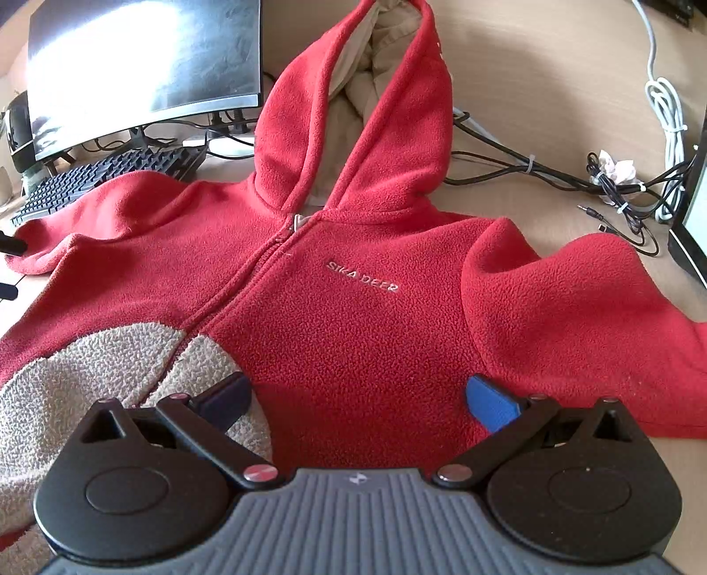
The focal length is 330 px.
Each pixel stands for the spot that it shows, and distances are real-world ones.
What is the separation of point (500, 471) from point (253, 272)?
18.7 centimetres

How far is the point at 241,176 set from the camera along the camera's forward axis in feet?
1.158

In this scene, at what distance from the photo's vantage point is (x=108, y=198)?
0.857 feet

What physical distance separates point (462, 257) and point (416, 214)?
53mm

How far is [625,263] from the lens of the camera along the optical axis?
0.145 metres

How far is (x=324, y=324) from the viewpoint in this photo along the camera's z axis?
0.553 ft

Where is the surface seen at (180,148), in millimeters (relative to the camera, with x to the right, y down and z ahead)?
(-220, -186, 338)

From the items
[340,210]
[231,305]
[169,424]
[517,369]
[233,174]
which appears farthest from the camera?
[233,174]

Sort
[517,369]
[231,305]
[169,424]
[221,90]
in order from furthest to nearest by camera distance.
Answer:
[221,90], [231,305], [517,369], [169,424]

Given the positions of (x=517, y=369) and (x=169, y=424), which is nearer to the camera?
(x=169, y=424)

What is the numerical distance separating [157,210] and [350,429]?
27.0 cm

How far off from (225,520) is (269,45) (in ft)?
1.673

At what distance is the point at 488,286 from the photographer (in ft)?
0.553

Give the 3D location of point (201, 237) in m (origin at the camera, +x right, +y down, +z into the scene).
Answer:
(-0.125, -0.048, 0.240)

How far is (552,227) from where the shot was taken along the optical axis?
10.57 inches

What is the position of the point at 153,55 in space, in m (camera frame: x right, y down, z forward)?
(-0.271, -0.320, 0.282)

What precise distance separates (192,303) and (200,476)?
15.3 cm

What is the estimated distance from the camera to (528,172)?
1.055ft

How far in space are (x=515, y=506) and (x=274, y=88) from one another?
0.328 meters

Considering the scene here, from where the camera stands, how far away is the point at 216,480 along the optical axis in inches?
1.96

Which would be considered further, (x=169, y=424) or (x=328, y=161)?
(x=328, y=161)

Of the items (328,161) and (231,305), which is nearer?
(231,305)

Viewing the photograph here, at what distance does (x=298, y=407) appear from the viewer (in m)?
0.134
